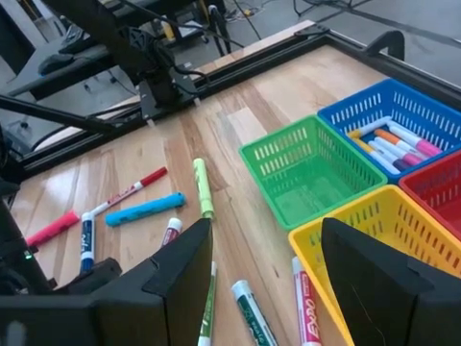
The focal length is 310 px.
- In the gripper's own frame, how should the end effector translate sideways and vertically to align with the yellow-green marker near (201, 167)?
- left 66 mm, then down 98 mm
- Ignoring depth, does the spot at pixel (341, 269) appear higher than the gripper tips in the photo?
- no
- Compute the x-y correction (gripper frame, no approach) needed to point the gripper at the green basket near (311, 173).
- right 87 mm, then down 87 mm
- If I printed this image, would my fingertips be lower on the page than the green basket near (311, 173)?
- yes
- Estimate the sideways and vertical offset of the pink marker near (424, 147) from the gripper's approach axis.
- right 205 mm, then down 40 mm
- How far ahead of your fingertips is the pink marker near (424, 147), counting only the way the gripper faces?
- approx. 251 mm
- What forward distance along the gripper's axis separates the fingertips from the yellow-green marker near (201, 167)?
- approx. 346 mm
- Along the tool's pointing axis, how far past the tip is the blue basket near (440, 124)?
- approx. 257 mm
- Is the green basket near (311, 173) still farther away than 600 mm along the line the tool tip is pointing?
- no
